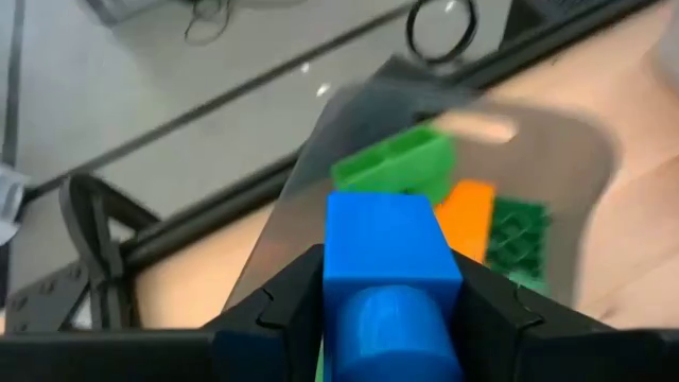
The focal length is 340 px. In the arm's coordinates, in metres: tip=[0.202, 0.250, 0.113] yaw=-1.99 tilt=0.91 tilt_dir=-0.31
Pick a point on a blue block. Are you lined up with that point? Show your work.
Blue block: at (393, 345)
Going straight down, the gripper lands at: (374, 254)
Error right in the image ≈ 0.004 m
Error up in the image ≈ -0.032 m
Image right, in the arm's axes = (cos(yaw), sin(yaw)) = (cos(-1.99), sin(-1.99)) = (-0.407, -0.913)
Image up, in the arm's axes = (-sin(yaw), cos(yaw)) = (0.913, -0.407)
Move = error right · image right + error up · image up = 0.004 · (-0.407, -0.913) + (-0.032) · (0.913, -0.407) = (-0.031, 0.009) m
Target = tip + move = (0.202, 0.250) + (-0.031, 0.009) = (0.171, 0.259) m
Length of the move = √((-0.031)² + 0.009²) = 0.032 m
Lined up (within 0.02 m)? 0.032 ≥ 0.02, so no
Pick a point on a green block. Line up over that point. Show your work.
Green block: at (401, 165)
Going straight down, the gripper lands at: (374, 254)
Error right in the image ≈ 0.015 m
Error up in the image ≈ 0.062 m
Image right, in the arm's axes = (cos(yaw), sin(yaw)) = (cos(-1.99), sin(-1.99)) = (-0.407, -0.913)
Image up, in the arm's axes = (-sin(yaw), cos(yaw)) = (0.913, -0.407)
Move = error right · image right + error up · image up = 0.015 · (-0.407, -0.913) + 0.062 · (0.913, -0.407) = (0.051, -0.039) m
Target = tip + move = (0.202, 0.250) + (0.051, -0.039) = (0.253, 0.211) m
Length of the move = √(0.051² + (-0.039)²) = 0.064 m
Lined up already (within 0.02 m)? 0.064 ≥ 0.02, so no
